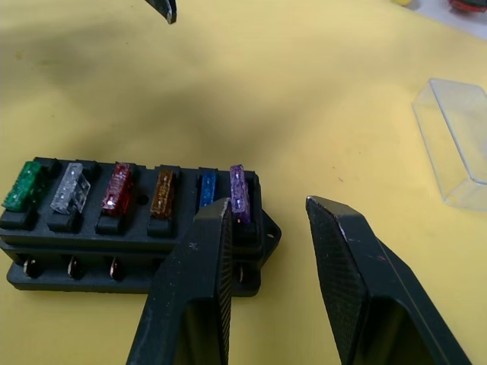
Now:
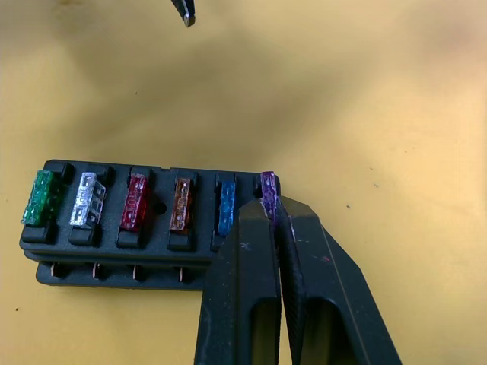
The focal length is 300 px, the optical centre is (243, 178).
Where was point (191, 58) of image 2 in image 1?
[158, 97]
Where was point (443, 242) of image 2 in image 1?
[409, 222]
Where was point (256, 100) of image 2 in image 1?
[221, 125]
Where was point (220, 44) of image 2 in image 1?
[183, 86]
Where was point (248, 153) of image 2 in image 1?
[219, 166]
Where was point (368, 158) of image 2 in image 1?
[327, 162]
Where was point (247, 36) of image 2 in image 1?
[207, 80]
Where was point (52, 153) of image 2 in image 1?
hidden
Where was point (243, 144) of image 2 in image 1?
[213, 160]
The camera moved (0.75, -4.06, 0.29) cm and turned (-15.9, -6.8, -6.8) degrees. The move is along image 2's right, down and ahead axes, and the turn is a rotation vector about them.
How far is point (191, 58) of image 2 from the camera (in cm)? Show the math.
Same point in image 1: (158, 97)
Lens distortion: small
With the camera's turn undone = (158, 97) rotated by (15.9, 6.8, 6.8) degrees = (204, -7)
Shift in y = -7 - 58 = -65 px
Pixels from centre = -7 - 178 = -185 px
Depth = (focal length * move down - pixels from centre * move ahead) / shift = (300 * (-4.06) - (-185) * 0.29) / (-65) = (-1218 - (-53.65)) / (-65) = -1164.35 / (-65) = 17.9 cm
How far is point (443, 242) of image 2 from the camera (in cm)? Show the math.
Same point in image 1: (409, 222)
Lens distortion: small
With the camera's turn undone = (409, 222) rotated by (15.9, 6.8, 6.8) degrees = (455, 161)
Shift in y = 161 - 242 = -81 px
Pixels from centre = 161 - 178 = -17 px
Depth = (focal length * move down - pixels from centre * move ahead) / shift = (300 * (-4.06) - (-17) * 0.29) / (-81) = (-1218 - (-4.93)) / (-81) = -1213.07 / (-81) = 15.0 cm
